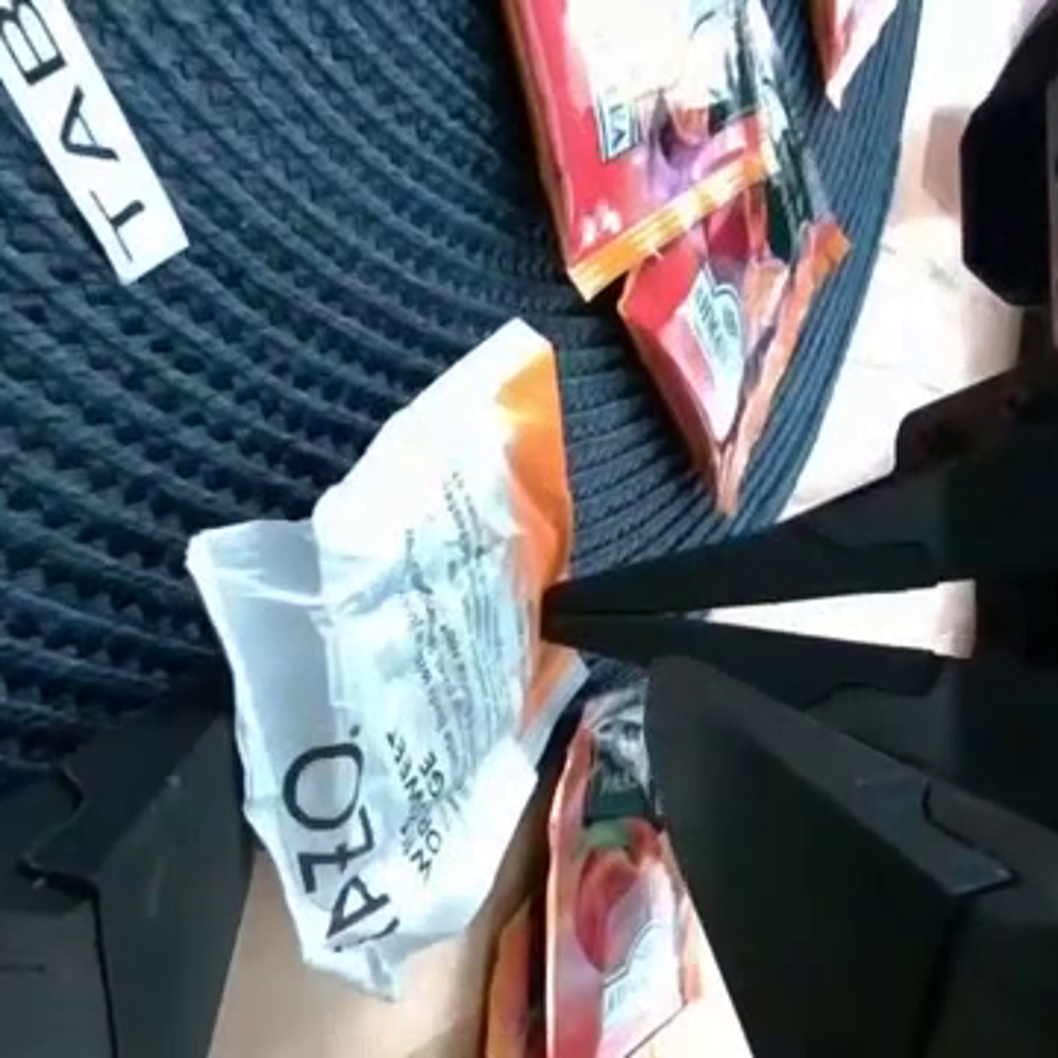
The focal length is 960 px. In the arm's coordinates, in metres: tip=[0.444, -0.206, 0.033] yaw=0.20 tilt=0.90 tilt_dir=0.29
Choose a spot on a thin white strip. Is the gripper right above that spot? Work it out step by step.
Thin white strip: at (77, 133)
Spot straight below the gripper: (430, 687)
Gap right in the picture ≈ -0.031 m
Gap up in the picture ≈ 0.060 m
Picture right, in the arm's axes = (cos(yaw), sin(yaw)) = (cos(0.20), sin(0.20)) = (0.980, 0.199)
Picture up, in the arm's axes = (-sin(yaw), cos(yaw)) = (-0.199, 0.980)
Move = gap right × picture right + gap up × picture up = -0.031 × (0.980, 0.199) + 0.060 × (-0.199, 0.980) = (-0.042, 0.053) m
Target = tip + move = (0.444, -0.206) + (-0.042, 0.053) = (0.402, -0.153) m
Distance to move = √((-0.042)² + 0.053²) = 0.068 m
Lined up (within 0.02 m)? 0.068 ≥ 0.02, so no
